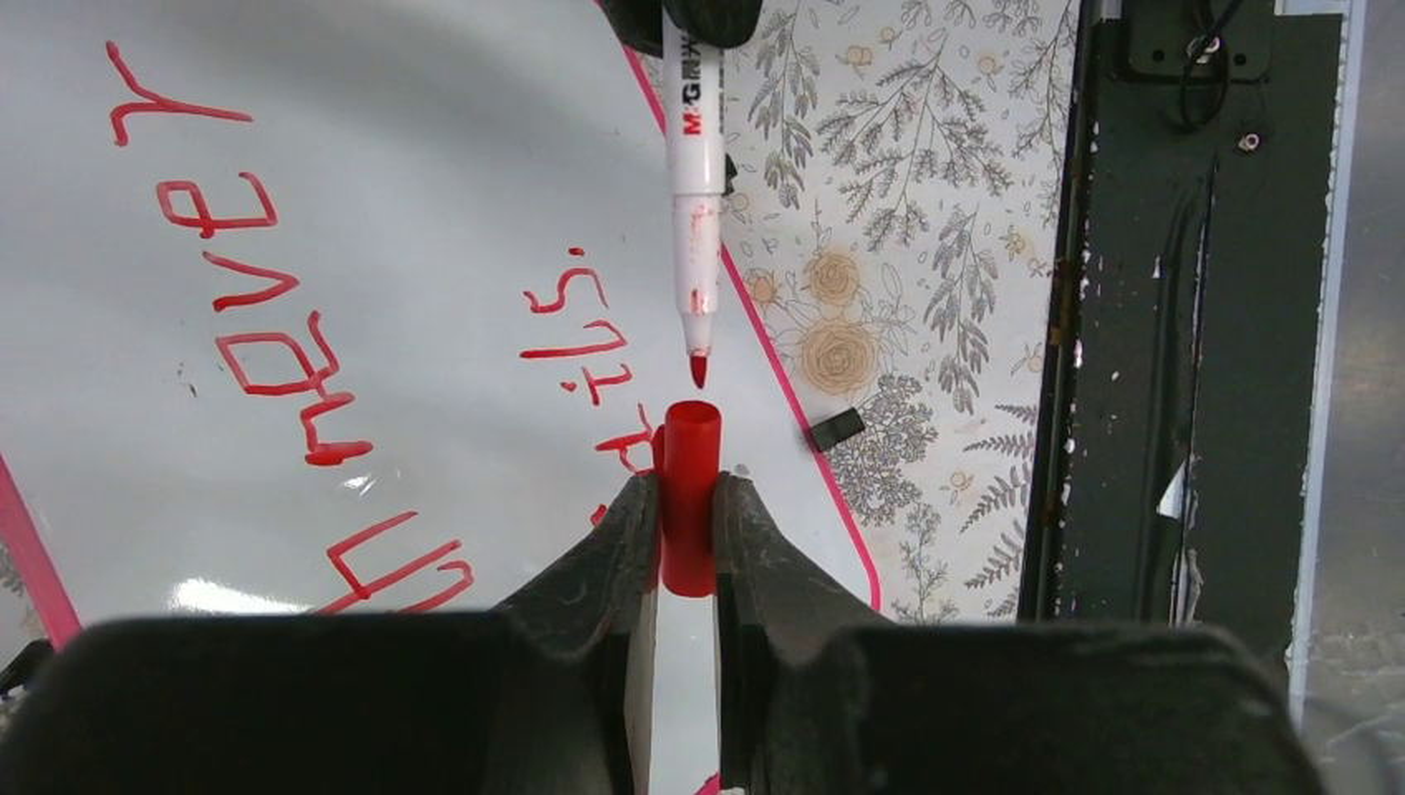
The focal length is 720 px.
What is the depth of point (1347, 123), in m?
0.362
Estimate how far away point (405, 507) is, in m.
0.225
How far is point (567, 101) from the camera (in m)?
0.320
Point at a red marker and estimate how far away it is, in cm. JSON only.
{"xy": [690, 431], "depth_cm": 13.4}
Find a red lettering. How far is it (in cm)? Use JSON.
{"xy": [212, 224], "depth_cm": 21.4}
